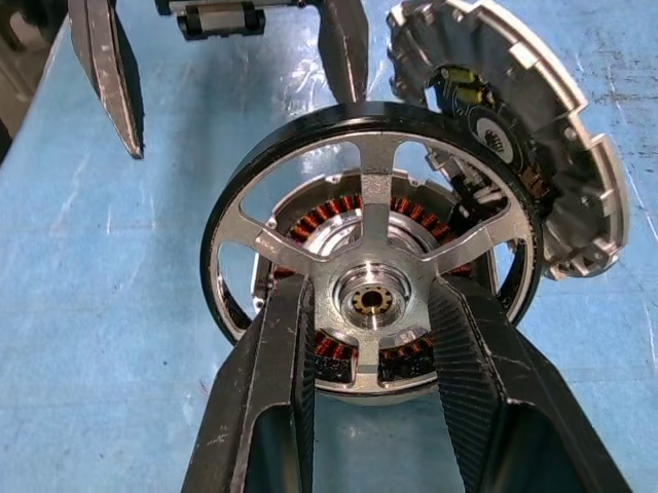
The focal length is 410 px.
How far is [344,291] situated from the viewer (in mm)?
99

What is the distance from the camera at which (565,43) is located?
0.890 ft

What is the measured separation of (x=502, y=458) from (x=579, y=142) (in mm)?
64

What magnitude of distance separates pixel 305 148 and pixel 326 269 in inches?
1.18

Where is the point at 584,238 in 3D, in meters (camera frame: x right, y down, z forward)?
(0.063, -0.003, 0.098)

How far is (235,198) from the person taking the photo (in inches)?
3.44

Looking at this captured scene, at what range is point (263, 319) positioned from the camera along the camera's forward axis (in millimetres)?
76

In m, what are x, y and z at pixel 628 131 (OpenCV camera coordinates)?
(0.176, -0.069, 0.233)

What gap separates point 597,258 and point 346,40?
10.7 cm

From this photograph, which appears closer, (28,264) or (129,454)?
(129,454)

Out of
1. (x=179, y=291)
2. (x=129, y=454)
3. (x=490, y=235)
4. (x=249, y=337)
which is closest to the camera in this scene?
(x=249, y=337)

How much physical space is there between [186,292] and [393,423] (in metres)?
0.100

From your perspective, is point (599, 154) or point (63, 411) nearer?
point (599, 154)

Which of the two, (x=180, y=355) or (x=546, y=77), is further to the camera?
(x=180, y=355)

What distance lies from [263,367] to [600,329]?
0.556 ft

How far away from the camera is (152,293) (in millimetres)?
175

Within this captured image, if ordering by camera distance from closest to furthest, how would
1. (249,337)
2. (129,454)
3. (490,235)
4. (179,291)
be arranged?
1. (249,337)
2. (490,235)
3. (129,454)
4. (179,291)

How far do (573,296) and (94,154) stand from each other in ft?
0.808

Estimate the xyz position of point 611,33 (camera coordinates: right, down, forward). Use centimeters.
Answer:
(19.6, -14.9, 27.6)

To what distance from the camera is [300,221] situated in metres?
0.112

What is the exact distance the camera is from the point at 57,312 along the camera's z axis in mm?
170

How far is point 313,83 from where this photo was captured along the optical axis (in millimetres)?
243

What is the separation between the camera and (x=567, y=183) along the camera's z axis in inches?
3.71
